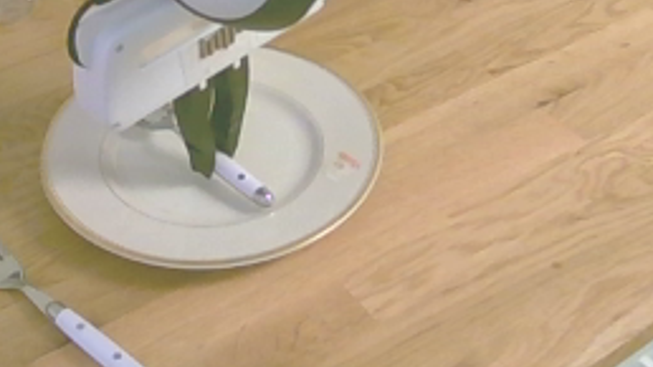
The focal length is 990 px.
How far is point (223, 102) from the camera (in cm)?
71.2
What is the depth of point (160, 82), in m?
0.633
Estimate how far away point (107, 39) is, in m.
0.585
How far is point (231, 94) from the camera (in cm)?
70.7
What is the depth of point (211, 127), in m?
0.708
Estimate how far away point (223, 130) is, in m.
0.731
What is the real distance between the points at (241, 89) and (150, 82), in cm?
10.4
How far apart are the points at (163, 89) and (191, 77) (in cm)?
2.4
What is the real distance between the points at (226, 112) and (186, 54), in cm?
9.0
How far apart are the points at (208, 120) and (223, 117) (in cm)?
2.2
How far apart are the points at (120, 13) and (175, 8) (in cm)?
3.6
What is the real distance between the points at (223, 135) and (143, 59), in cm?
13.9
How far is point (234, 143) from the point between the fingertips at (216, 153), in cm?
1.8
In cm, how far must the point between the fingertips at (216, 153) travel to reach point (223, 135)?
2.0
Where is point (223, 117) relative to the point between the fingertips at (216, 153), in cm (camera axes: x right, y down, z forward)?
0.7, -2.8, -2.5
